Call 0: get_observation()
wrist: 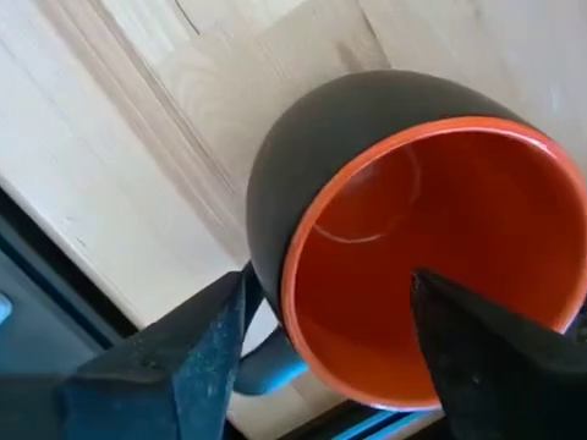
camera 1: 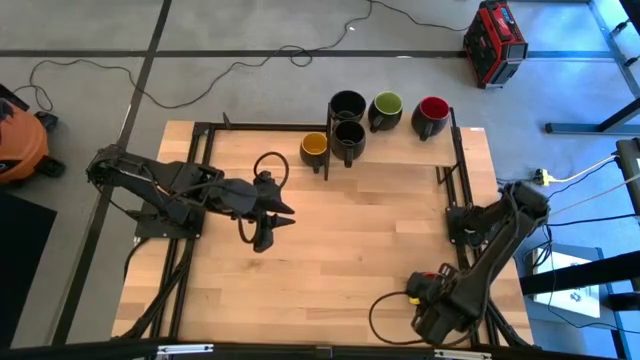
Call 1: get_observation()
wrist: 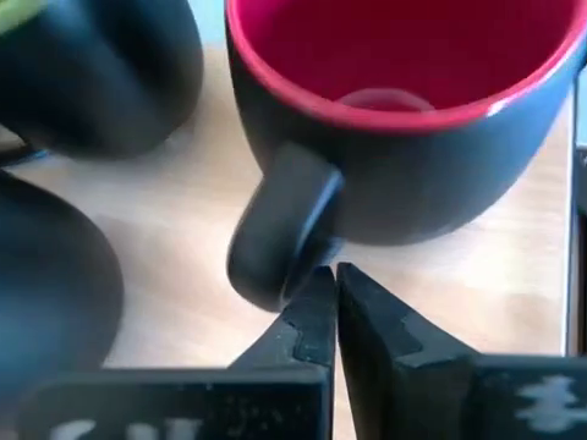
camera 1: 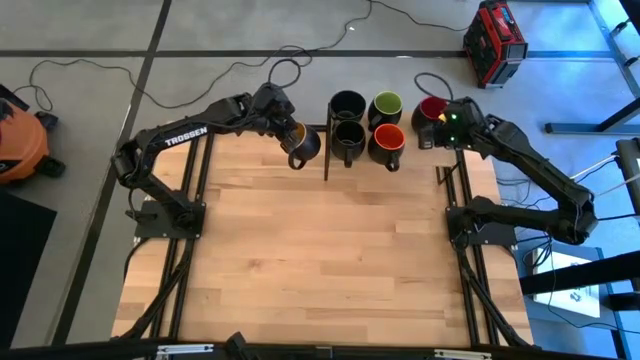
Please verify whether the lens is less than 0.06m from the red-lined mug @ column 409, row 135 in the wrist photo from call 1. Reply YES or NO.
NO
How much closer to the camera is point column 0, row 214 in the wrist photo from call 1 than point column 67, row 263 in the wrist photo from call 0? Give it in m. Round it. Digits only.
0.08
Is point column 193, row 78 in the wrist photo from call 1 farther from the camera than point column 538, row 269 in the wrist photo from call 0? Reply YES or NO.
YES
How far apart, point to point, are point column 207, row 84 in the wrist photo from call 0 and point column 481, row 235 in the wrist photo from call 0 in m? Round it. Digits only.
0.13
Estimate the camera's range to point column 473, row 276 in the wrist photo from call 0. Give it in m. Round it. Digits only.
0.14
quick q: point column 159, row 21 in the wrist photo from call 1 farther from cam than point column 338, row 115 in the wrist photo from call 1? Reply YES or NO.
YES
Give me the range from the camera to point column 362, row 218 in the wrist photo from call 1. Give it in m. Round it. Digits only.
0.12
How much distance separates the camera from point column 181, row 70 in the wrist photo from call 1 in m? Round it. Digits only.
0.19
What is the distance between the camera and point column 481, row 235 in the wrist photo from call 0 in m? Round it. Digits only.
0.14
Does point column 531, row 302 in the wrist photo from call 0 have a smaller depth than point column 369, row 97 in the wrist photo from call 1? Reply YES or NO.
YES
